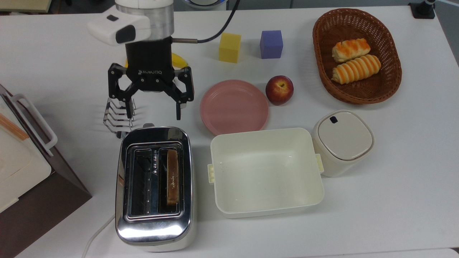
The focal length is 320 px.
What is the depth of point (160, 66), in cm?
52.8
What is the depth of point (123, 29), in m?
0.453
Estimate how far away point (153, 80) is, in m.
0.563
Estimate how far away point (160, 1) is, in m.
0.466
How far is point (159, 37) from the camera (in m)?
0.509
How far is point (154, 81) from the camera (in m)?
0.556
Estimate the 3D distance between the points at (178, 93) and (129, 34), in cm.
16.2
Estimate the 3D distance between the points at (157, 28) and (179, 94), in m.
0.146
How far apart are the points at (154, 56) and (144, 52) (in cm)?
1.6
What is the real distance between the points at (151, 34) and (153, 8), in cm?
4.0
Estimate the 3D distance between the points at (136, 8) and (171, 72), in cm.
12.7
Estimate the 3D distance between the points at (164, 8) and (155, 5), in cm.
1.3
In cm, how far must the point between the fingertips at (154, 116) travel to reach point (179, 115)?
5.0
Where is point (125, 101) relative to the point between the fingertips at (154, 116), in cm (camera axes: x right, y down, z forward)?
-4.6, -2.6, -3.6
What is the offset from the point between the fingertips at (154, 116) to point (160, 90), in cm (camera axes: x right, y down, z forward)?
2.0, -4.4, -4.4
